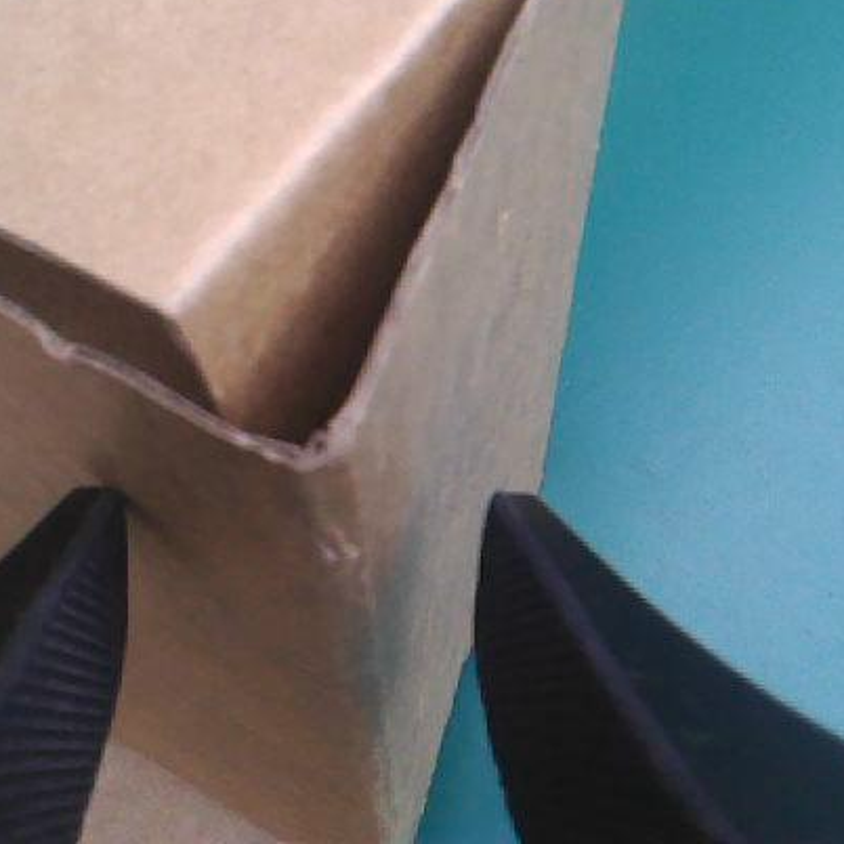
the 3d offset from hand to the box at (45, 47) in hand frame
left 1.1 inches, then up 2.3 inches, then forward 0.2 inches
